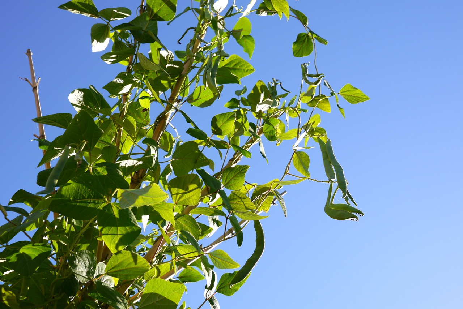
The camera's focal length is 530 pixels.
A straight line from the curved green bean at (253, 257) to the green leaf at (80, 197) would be 38 centimeters long.
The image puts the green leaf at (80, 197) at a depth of 92 centimeters.
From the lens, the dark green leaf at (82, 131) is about 97 centimeters away.
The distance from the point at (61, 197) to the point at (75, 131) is 13 centimeters.
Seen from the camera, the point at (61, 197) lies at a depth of 90 centimeters.
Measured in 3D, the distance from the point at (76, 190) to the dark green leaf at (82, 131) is 12 centimeters.
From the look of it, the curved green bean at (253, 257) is 110 centimeters from the camera.
